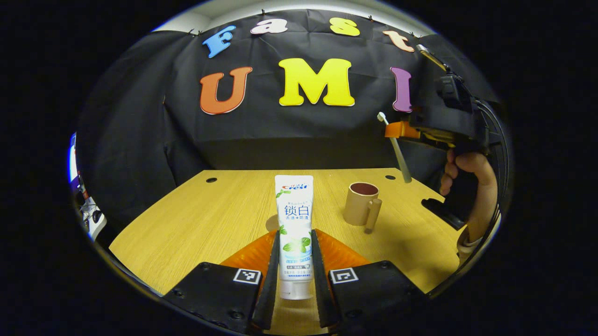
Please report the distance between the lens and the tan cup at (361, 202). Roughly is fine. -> About 30 cm from the camera.
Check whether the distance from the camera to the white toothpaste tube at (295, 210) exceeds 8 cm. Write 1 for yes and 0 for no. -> 1
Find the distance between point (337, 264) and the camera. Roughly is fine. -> Somewhere near 8 cm.
